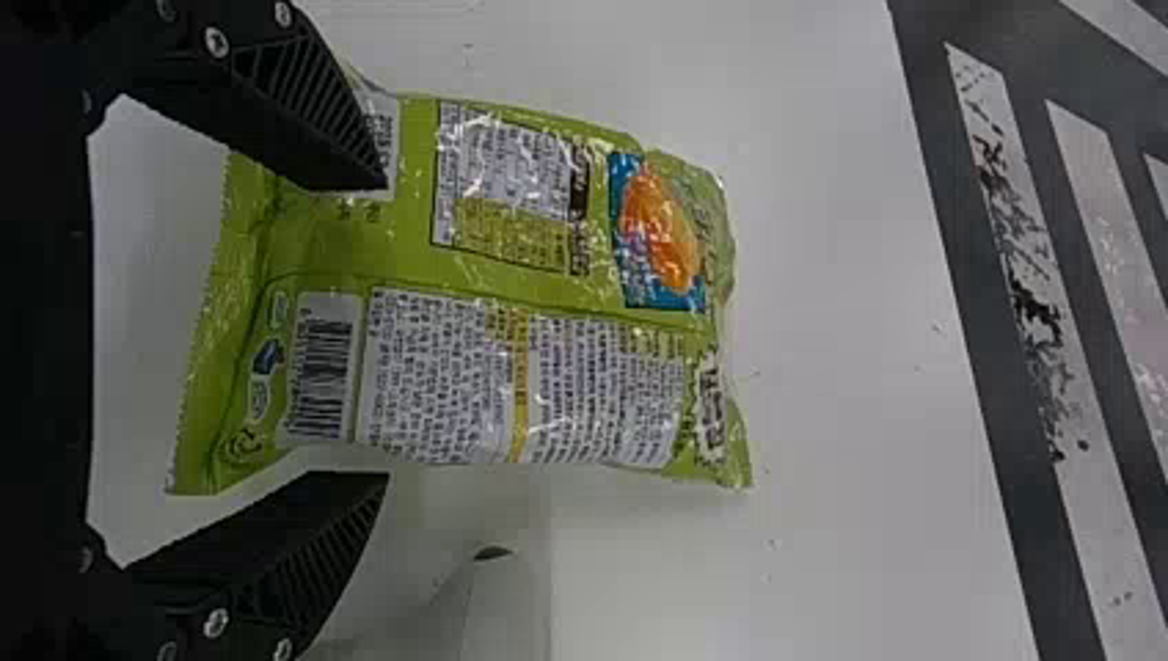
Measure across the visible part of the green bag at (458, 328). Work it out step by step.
Actual span ≈ 13.1 cm
Opposite edges: (455, 104), (461, 462)
Span in the image = sqrt((461 - 455)^2 + (462 - 104)^2) = 358 px
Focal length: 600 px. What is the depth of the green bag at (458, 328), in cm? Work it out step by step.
Distance from the camera = focal length * actual span / span in the image = 600 * 13.1 / 358 = 22.0 cm
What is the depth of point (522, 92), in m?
0.32
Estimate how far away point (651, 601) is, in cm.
26.8
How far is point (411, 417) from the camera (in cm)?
19.2
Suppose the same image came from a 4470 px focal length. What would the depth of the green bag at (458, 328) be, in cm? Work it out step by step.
Distance from the camera = focal length * actual span / span in the image = 4470 * 13.1 / 358 = 163.6 cm
